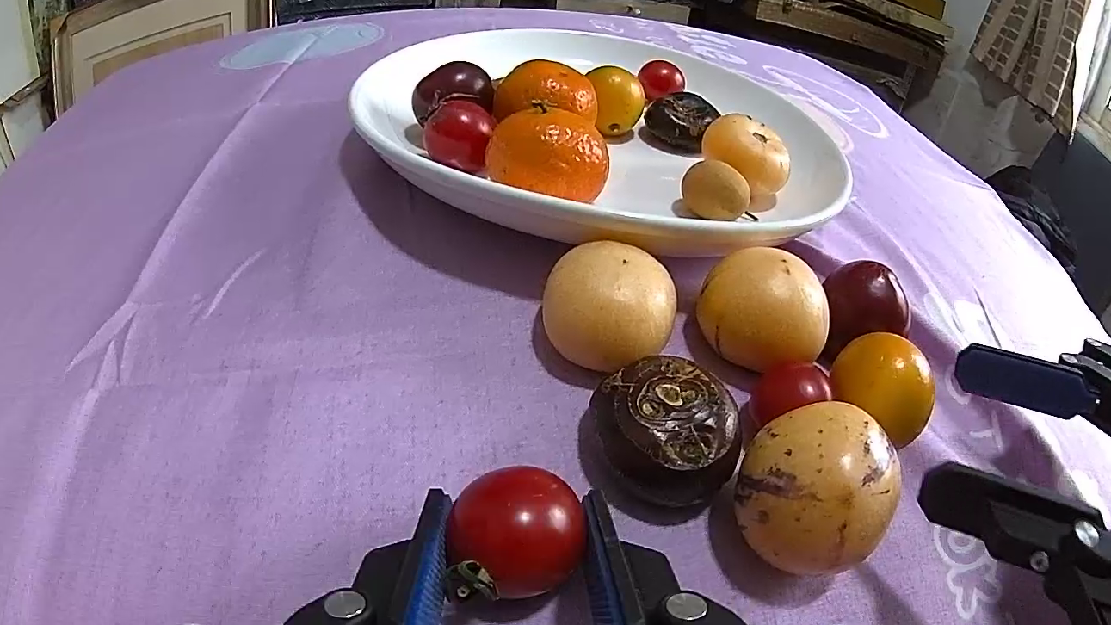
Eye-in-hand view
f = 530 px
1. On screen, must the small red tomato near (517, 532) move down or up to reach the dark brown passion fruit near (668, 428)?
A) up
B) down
A
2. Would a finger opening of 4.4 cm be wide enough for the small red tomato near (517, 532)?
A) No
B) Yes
B
